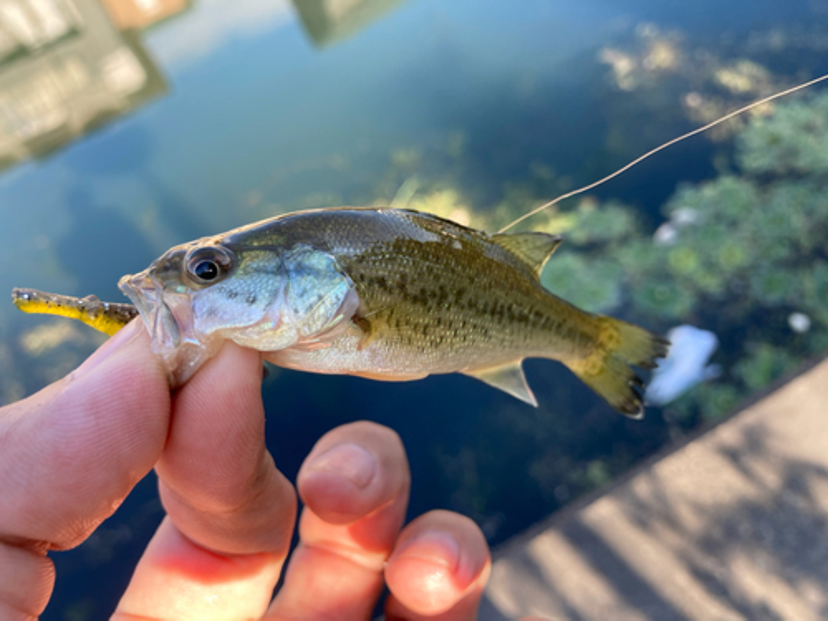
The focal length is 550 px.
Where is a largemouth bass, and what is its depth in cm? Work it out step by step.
Location: (383, 302)
Edge pixels: (125, 277), (666, 341)
Size in the image = √((666 - 125)² + (341 - 277)²) = 545 px
True size ≈ 9.3 cm
Depth = focal length × true size / size in the image = 550 × 9.3 / 545 = 9.4 cm
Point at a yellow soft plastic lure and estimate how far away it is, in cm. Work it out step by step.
Location: (77, 308)
Edge pixels: (12, 297), (133, 318)
Size in the image = √((133 - 12)² + (318 - 297)²) = 123 px
True size ≈ 1.8 cm
Depth = focal length × true size / size in the image = 550 × 1.8 / 123 = 8.0 cm
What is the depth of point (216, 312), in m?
0.084
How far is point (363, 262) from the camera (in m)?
0.092
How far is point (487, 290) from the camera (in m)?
0.101
